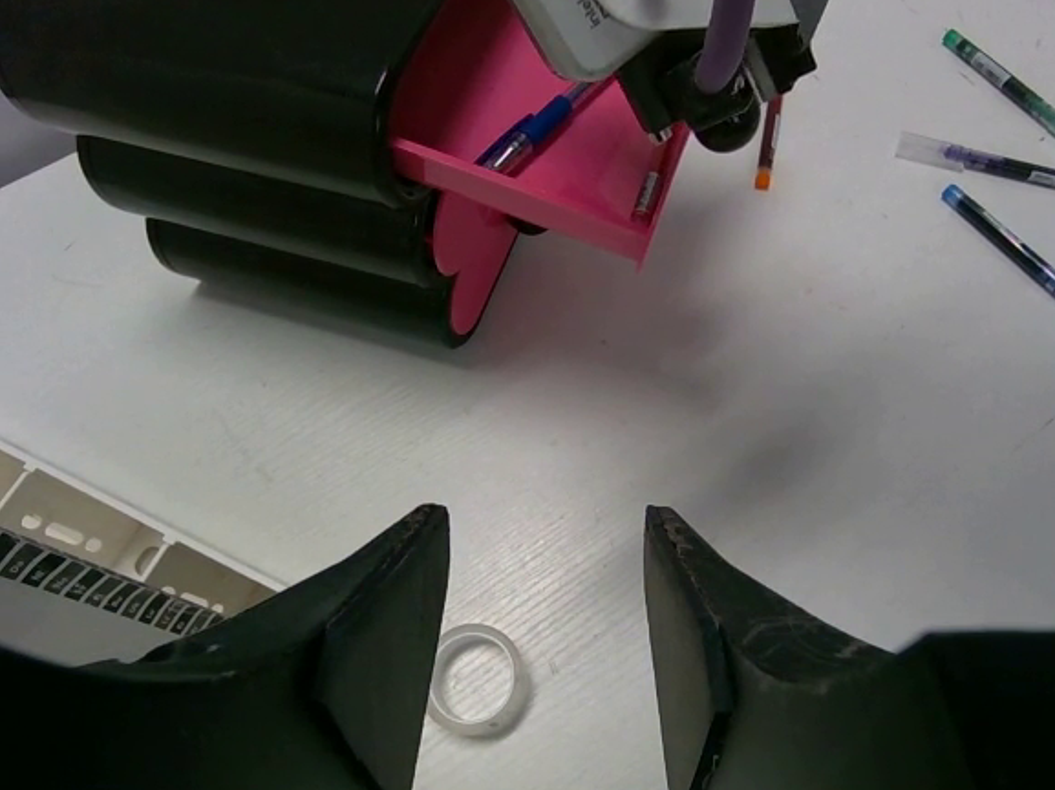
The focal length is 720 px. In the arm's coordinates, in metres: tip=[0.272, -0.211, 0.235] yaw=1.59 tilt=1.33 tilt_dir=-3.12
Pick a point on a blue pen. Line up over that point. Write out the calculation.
Blue pen: pixel (532, 130)
Going straight down, the gripper lands at: (575, 670)
Offset right in the image: about -0.014 m
Offset up in the image: about 0.207 m
Image right, in the arm's axes = (cos(yaw), sin(yaw)) = (cos(1.59), sin(1.59)) = (-0.019, 1.000)
Image up, in the arm's axes = (-sin(yaw), cos(yaw)) = (-1.000, -0.019)
Move = offset right * image right + offset up * image up = -0.014 * (-0.019, 1.000) + 0.207 * (-1.000, -0.019) = (-0.207, -0.018) m
Goal = tip + move = (0.272, -0.211) + (-0.207, -0.018) = (0.065, -0.229) m
Length of the move = sqrt((-0.207)^2 + (-0.018)^2) = 0.208 m
Lined up already (within 0.02 m)? 0.208 >= 0.02, so no
